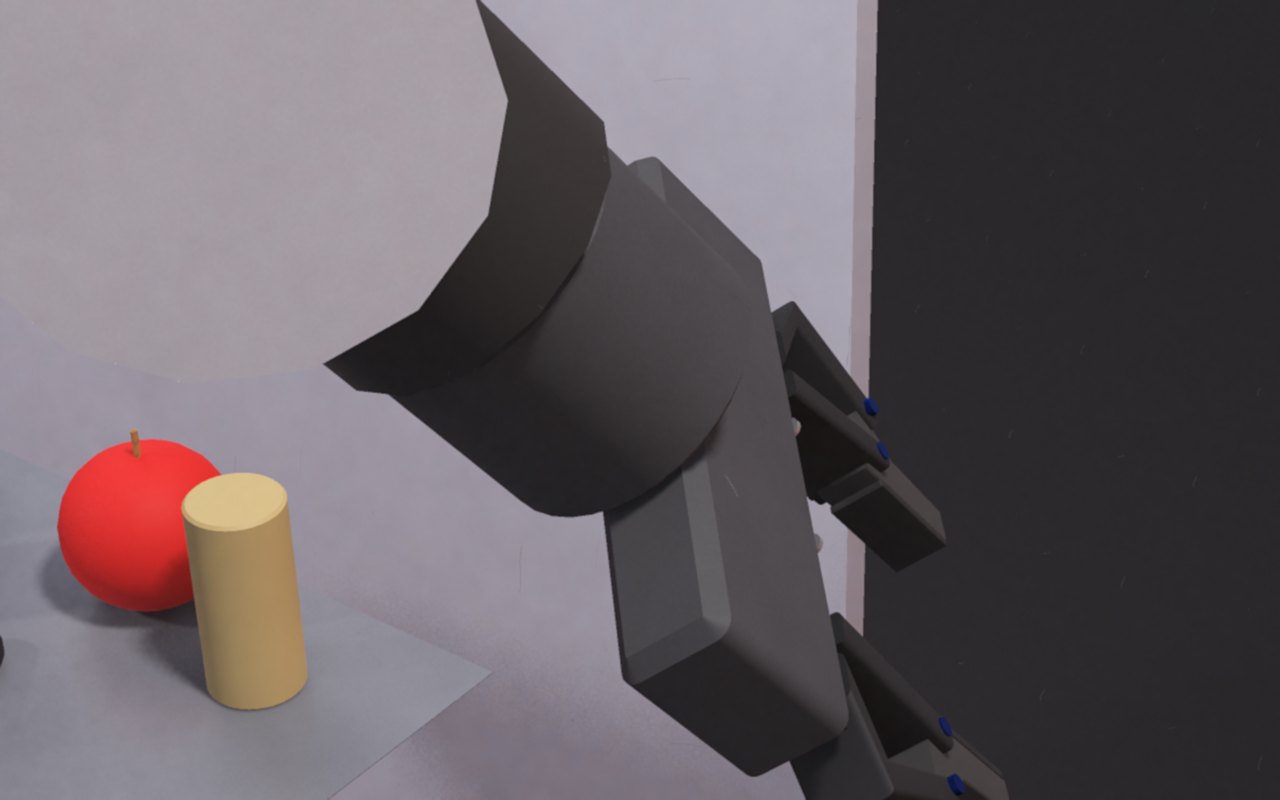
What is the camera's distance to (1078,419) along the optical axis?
261.2 centimetres

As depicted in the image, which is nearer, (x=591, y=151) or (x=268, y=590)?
(x=591, y=151)

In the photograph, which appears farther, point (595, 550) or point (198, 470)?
point (595, 550)

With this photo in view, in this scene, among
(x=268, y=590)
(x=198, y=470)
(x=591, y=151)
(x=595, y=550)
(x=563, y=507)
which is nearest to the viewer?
(x=591, y=151)

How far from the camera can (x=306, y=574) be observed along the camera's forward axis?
1421 mm

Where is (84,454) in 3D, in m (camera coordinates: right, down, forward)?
(-0.325, 0.032, 1.474)

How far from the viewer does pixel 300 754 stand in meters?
0.808

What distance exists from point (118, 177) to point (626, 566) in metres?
0.136

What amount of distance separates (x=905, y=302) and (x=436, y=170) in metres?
2.456

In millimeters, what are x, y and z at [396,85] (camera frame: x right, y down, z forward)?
(-38, -50, 398)

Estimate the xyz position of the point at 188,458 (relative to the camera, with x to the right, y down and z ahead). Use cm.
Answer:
(-15.5, 2.0, 86.5)

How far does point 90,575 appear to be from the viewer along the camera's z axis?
85.4cm

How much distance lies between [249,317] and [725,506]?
0.116 metres

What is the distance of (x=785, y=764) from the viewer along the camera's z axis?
1.296 m

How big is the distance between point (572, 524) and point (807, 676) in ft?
2.676

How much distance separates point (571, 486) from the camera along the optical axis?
19.21 inches

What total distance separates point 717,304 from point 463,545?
2.850ft

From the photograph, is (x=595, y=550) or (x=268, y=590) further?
(x=595, y=550)

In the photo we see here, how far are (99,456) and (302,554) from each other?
1.815ft

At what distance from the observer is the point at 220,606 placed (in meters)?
0.807

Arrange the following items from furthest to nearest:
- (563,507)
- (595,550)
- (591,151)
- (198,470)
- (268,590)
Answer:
(595,550) → (198,470) → (268,590) → (563,507) → (591,151)

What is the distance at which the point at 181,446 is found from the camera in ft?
2.864

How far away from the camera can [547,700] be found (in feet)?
4.484
